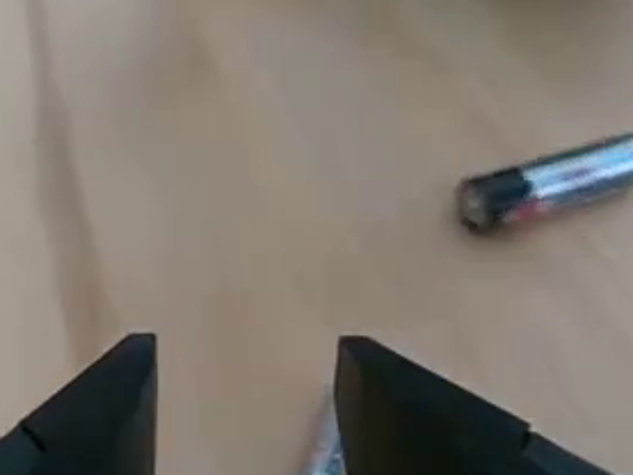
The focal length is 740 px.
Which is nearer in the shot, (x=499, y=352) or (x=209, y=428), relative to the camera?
(x=209, y=428)

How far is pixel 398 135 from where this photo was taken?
0.704 ft

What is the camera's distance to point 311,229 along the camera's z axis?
0.192 m

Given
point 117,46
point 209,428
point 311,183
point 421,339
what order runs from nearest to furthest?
1. point 209,428
2. point 421,339
3. point 311,183
4. point 117,46

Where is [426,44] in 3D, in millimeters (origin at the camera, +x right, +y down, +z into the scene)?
(33, -60, 239)

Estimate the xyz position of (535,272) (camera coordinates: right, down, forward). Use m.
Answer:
(0.052, 0.009, 0.193)

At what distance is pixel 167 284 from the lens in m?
0.176

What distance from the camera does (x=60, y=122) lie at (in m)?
0.202

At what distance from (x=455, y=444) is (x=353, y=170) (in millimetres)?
136

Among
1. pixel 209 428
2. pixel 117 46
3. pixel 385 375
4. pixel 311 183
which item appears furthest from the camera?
pixel 117 46

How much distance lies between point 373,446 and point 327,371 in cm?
7.8

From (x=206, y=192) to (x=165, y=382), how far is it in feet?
0.180

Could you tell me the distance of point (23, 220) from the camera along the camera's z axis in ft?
0.594

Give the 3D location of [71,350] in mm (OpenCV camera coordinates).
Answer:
(-56, 26, 163)

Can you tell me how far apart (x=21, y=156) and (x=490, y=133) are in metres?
0.131

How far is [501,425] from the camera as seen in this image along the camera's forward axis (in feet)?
0.263

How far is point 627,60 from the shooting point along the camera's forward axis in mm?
244

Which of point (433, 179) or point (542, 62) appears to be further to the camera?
point (542, 62)

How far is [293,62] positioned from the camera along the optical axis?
227 millimetres

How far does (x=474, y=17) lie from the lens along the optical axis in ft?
0.816

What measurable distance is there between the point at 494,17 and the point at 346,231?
4.03 inches

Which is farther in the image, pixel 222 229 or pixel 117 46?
pixel 117 46
